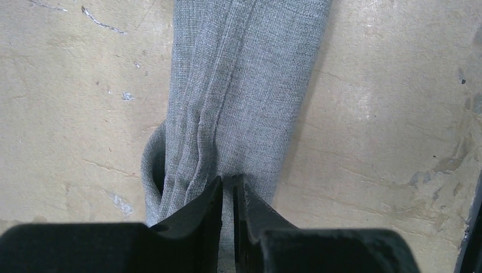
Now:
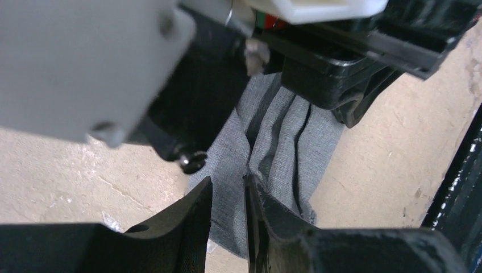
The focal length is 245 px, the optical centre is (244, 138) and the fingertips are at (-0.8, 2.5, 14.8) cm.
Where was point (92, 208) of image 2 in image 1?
[94, 188]
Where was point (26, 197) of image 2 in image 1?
[48, 192]
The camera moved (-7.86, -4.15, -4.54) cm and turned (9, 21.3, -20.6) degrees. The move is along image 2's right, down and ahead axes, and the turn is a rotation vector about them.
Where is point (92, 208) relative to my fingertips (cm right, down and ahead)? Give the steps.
In image 1: (94, 188)
Lens distortion: small
Corrected for the turn = (94, 188) rotated by (-9, -21.3, 20.6) degrees = (-110, 155)
Parallax in x = -110 - 92 = -202 px
Pixels from centre = -110 - 244 = -354 px
Depth = (focal length * move right - pixels from centre * move ahead) / parallax = (245 * (-7.86) - (-354) * (-4.54)) / (-202) = (-1925.7 - 1607.16) / (-202) = -3532.86 / (-202) = 17.5 cm
Right of the camera = (x - centre x) * depth / focal length = (92 - 244) * 17.5 / 245 = -10.9 cm
Down from the camera = (y - centre y) * depth / focal length = (208 - 138) * 17.5 / 245 = 5.0 cm
Offset = (right, down, depth) - fingertips = (-10.9, 5.0, 17.5) - (-0.8, 2.5, 14.8) = (-10.1, 2.5, 2.7) cm
Between the fingers? no
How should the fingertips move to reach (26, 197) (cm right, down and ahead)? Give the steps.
In image 1: (48, 192)
Lens distortion: small
Corrected for the turn = (48, 192) rotated by (-9, -21.3, 20.6) degrees = (-215, 135)
Parallax in x = -215 - 26 = -241 px
Pixels from centre = -215 - 244 = -459 px
Depth = (focal length * move right - pixels from centre * move ahead) / parallax = (245 * (-7.86) - (-459) * (-4.54)) / (-241) = (-1925.7 - 2083.86) / (-241) = -4009.56 / (-241) = 16.6 cm
Right of the camera: about -15.0 cm
Down from the camera: about 4.0 cm
Offset = (right, down, depth) - fingertips = (-15.0, 4.0, 16.6) - (-0.8, 2.5, 14.8) = (-14.2, 1.5, 1.8) cm
Between the fingers? no
